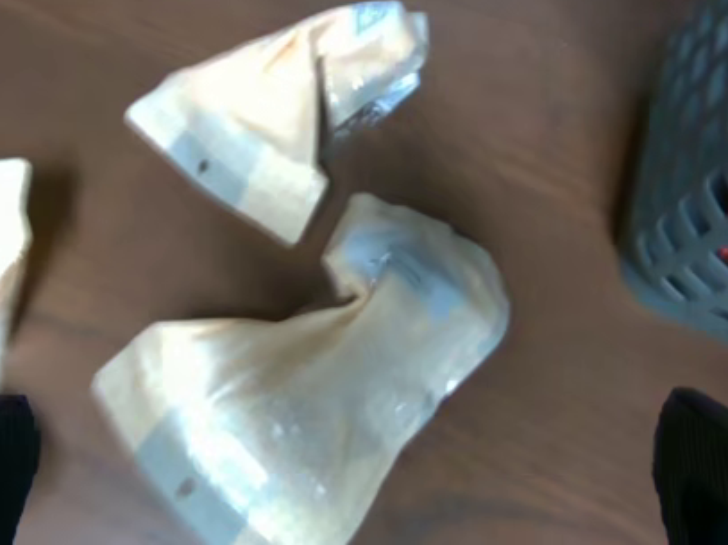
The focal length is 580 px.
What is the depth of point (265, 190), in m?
0.338
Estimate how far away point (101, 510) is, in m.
0.296
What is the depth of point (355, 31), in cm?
37.5
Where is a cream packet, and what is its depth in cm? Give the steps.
Pixel: (267, 411)
Opposite edges: (159, 490), (497, 276)
Size in the image = sqrt((497 - 159)**2 + (490 - 276)**2) = 400 px
Real size ~ 21.2 cm
Distance from the camera = focal length * real size / size in the image = 580 * 21.2 / 400 = 30.7 cm
